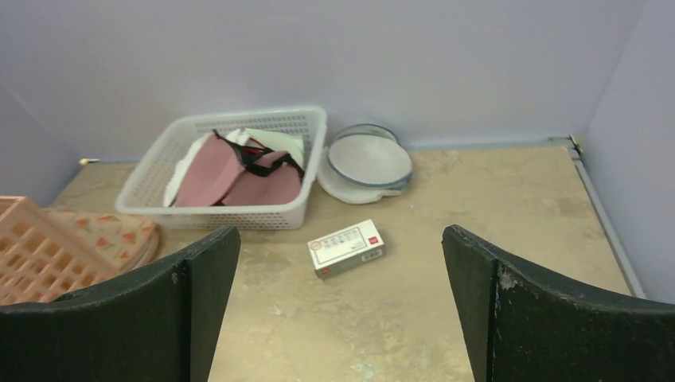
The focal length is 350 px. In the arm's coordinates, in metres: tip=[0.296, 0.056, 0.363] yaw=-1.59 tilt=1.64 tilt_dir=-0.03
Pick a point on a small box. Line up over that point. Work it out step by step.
Small box: at (350, 247)
Where the gripper would land: below the image
Gap right in the image: about -0.047 m
Gap up in the image: about 0.211 m
Image right, in the arm's axes = (cos(yaw), sin(yaw)) = (cos(-1.59), sin(-1.59)) = (-0.019, -1.000)
Image up, in the arm's axes = (-sin(yaw), cos(yaw)) = (1.000, -0.019)
Move = gap right * image right + gap up * image up = -0.047 * (-0.019, -1.000) + 0.211 * (1.000, -0.019) = (0.212, 0.043) m
Goal = tip + move = (0.296, 0.056) + (0.212, 0.043) = (0.508, 0.099) m
Length of the move = sqrt(0.212^2 + 0.043^2) = 0.216 m
Lined up before the move (within 0.02 m)? 0.216 >= 0.02, so no
